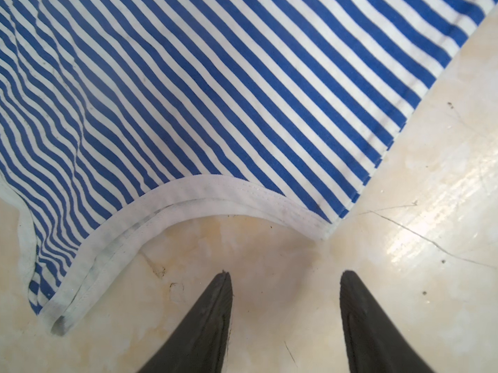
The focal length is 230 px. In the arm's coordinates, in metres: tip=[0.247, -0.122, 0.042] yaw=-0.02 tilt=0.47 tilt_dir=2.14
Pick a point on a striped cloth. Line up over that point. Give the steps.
Striped cloth: pixel (164, 89)
Where the gripper would land: (298, 249)
Gap right in the picture: about -0.081 m
Gap up in the picture: about 0.083 m
Picture right, in the arm's axes = (cos(yaw), sin(yaw)) = (cos(-0.02), sin(-0.02)) = (1.000, -0.020)
Picture up, in the arm's axes = (-sin(yaw), cos(yaw)) = (0.020, 1.000)
Move = gap right * picture right + gap up * picture up = -0.081 * (1.000, -0.020) + 0.083 * (0.020, 1.000) = (-0.079, 0.085) m
Target = tip + move = (0.247, -0.122) + (-0.079, 0.085) = (0.168, -0.037) m
Length of the move = sqrt((-0.079)^2 + 0.085^2) = 0.116 m
Lined up before moving (within 0.02 m)? 0.116 >= 0.02, so no
